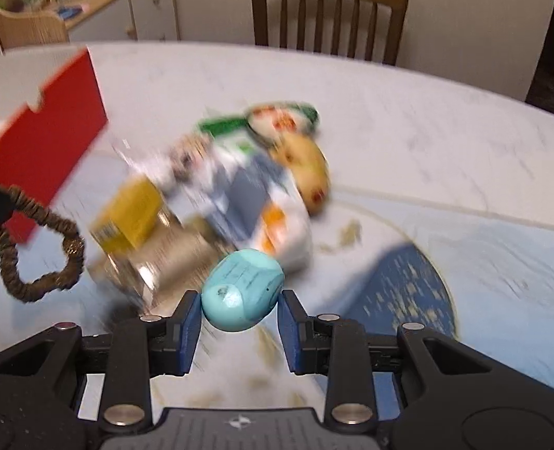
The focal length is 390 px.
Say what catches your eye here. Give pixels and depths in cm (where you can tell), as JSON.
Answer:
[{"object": "blue patterned mat", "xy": [502, 277], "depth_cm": 31.4}, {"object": "white marbled table", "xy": [424, 132], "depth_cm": 45.0}, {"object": "tie", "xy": [45, 246]}]

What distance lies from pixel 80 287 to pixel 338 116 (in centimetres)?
34.8

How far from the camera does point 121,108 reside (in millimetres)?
468

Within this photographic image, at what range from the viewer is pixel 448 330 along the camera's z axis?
0.918 feet

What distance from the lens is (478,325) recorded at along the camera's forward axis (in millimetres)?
283

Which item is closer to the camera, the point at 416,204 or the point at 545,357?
the point at 545,357

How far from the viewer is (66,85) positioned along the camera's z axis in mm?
342

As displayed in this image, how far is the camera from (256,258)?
148 millimetres

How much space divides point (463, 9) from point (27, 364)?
1.32 metres

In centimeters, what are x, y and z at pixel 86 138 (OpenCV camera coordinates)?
(-21.7, -9.9, 40.0)

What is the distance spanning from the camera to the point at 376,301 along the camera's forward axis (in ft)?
0.98

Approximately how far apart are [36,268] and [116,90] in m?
0.31

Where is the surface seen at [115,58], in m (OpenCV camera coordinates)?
(-0.271, -0.283, 0.574)

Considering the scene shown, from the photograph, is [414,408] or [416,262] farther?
[416,262]

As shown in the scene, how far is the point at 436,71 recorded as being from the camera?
3.823 feet

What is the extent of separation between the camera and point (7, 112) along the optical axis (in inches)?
17.30

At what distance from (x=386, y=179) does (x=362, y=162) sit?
34mm

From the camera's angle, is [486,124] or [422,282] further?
[486,124]
